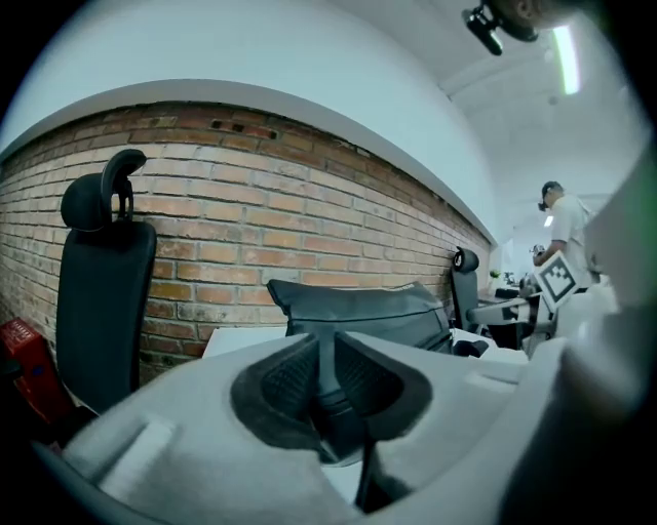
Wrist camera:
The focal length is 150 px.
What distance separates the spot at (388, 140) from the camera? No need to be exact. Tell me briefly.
Depth: 46 centimetres.
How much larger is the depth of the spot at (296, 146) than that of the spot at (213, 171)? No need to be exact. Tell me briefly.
The gap is 10 centimetres.
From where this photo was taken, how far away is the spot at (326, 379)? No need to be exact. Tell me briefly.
Roughly 12 centimetres.
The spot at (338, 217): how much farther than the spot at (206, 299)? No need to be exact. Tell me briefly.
17 centimetres farther.
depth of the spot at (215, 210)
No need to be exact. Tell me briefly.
About 37 centimetres from the camera.
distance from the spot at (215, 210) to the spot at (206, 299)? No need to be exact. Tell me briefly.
Just about 25 centimetres.
